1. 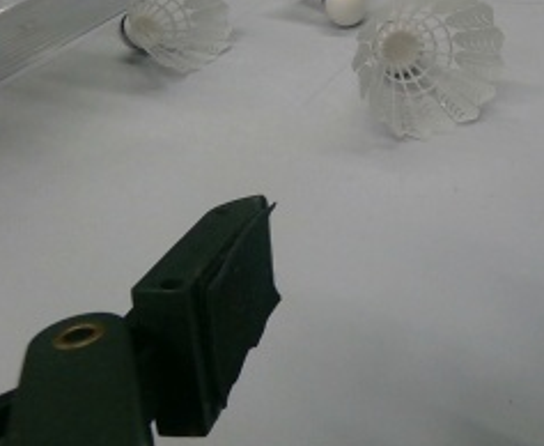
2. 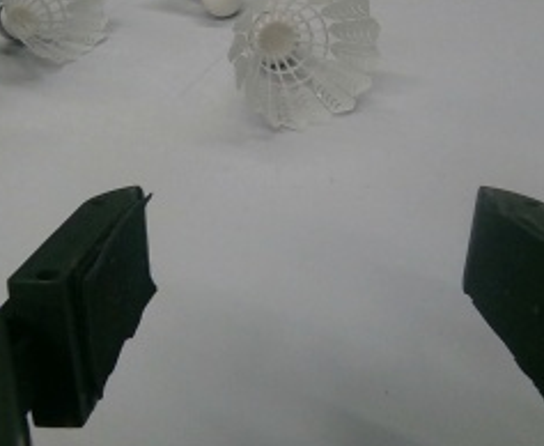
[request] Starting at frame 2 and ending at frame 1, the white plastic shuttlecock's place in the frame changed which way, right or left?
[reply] right
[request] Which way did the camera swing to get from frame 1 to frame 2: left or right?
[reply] right
